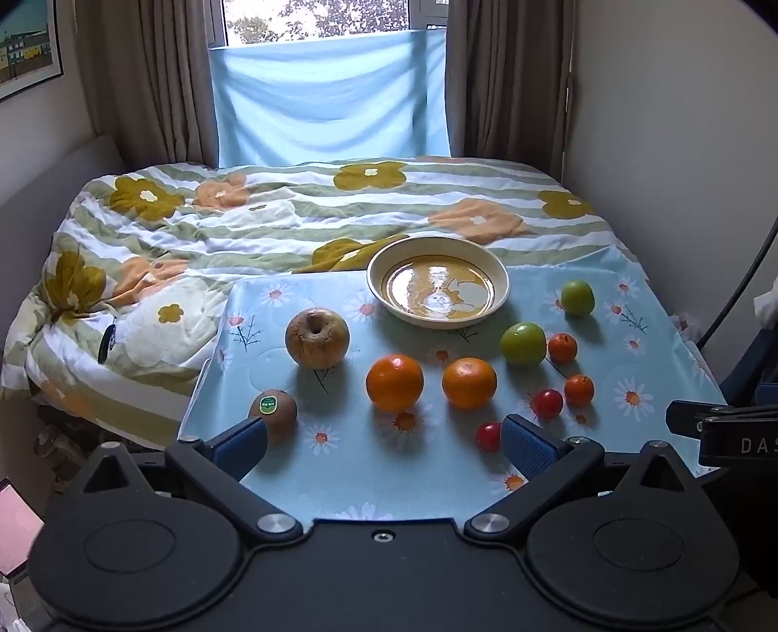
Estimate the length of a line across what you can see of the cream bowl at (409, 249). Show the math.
Physical size ≈ 19.7 cm
Edge pixels: (368, 282), (509, 282)
Apparent size = 509 - 368 = 141 px
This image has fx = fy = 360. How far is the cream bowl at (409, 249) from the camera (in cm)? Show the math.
Depth = focal length × physical size / apparent size = 360 × 19.7 / 141 = 50.3 cm
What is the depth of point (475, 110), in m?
1.371
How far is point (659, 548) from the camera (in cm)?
4.2
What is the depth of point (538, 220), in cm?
101.5
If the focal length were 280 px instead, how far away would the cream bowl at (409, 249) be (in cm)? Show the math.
Depth = focal length × physical size / apparent size = 280 × 19.7 / 141 = 39.1 cm
